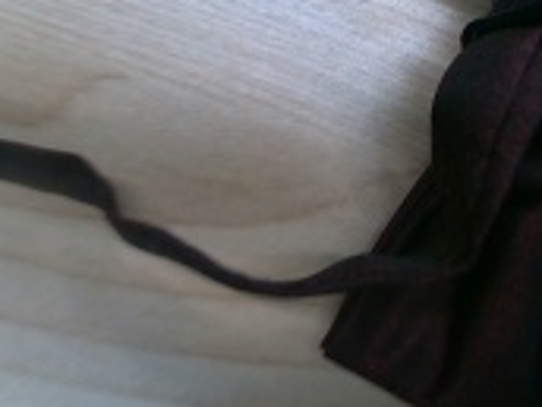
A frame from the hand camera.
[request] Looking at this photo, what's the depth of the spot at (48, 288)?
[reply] 12.2cm
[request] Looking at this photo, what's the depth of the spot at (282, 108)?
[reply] 11.9cm
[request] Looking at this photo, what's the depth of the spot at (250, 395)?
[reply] 12.4cm
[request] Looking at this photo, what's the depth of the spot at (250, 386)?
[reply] 12.4cm
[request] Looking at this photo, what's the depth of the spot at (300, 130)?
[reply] 11.9cm
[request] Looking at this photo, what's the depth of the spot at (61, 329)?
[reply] 12.2cm
